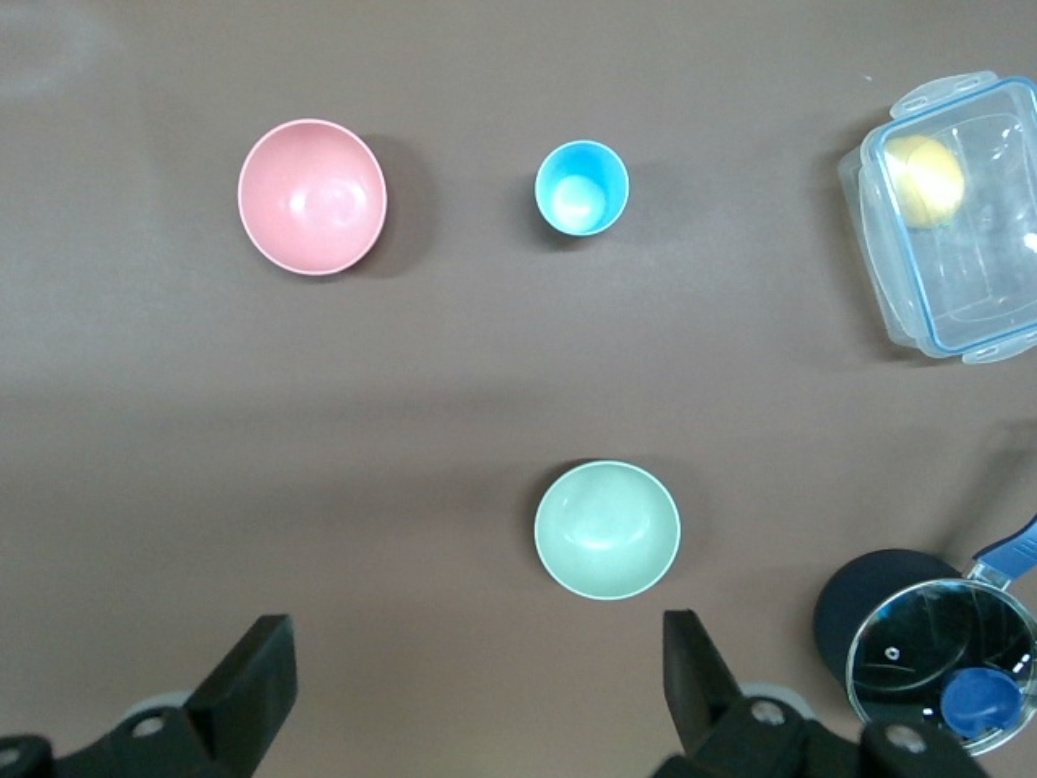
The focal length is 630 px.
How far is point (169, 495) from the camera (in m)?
0.652
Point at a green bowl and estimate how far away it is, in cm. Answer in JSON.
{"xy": [606, 530], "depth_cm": 63.7}
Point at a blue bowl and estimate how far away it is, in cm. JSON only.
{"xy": [580, 179], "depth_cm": 57.4}
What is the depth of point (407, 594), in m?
0.656
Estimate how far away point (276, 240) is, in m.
0.581
